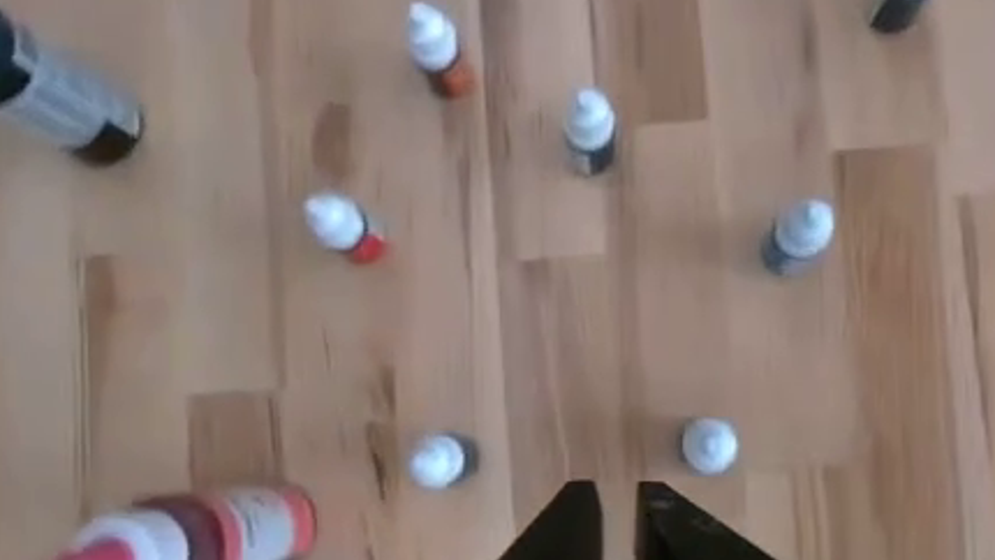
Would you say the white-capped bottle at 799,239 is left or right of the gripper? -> right
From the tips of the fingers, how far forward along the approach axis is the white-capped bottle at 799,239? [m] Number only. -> 0.153
